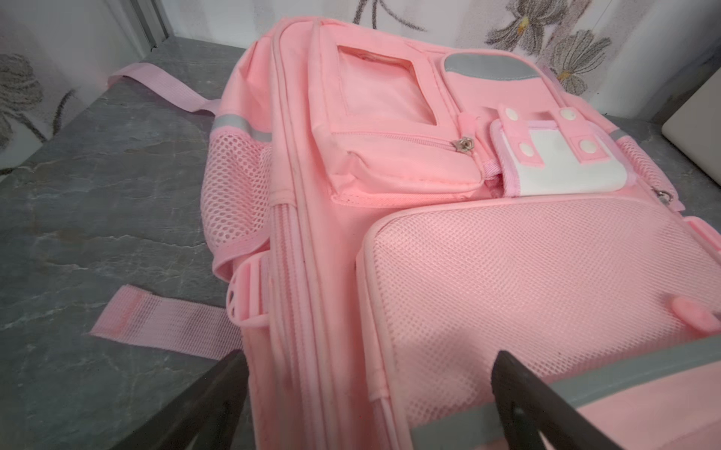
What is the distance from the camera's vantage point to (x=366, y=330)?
10.2cm

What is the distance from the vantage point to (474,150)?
16.6 cm

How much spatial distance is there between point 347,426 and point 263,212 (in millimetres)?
98

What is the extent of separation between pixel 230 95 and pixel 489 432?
21.2 centimetres

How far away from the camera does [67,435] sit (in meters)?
0.123

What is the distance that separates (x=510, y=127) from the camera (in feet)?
0.586

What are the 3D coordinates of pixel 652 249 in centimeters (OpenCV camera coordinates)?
(17.1, 1.5, 14.8)

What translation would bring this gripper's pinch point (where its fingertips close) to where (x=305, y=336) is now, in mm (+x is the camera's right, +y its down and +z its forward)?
(-23, -9, 2)

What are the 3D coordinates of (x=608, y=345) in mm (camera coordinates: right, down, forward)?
(112, 53, 115)

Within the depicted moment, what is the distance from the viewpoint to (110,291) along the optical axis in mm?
163

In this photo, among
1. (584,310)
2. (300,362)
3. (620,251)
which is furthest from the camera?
(620,251)

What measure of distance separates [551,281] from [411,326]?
0.259 ft

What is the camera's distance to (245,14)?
346 mm

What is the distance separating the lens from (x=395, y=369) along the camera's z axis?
94 millimetres

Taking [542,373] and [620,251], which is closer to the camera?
[542,373]

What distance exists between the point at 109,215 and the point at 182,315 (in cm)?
10.3

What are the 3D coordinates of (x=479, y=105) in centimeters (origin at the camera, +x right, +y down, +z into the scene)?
(9.0, -8.5, 19.5)

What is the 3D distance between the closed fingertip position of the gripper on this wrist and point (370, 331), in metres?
0.011

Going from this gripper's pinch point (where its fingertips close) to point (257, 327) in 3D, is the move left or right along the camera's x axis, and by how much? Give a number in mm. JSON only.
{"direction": "left", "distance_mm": 45}

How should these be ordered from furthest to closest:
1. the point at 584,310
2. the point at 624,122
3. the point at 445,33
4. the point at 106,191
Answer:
the point at 624,122
the point at 445,33
the point at 106,191
the point at 584,310

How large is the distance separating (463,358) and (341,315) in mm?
52

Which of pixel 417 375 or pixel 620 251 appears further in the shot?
pixel 620 251

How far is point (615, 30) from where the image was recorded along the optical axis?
36.4 centimetres

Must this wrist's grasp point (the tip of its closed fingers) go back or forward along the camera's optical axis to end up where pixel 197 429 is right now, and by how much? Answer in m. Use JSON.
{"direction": "back", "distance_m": 0.028}

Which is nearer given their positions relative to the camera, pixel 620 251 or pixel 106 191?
pixel 620 251

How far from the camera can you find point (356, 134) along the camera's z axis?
140 millimetres

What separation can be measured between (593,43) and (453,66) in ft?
1.093
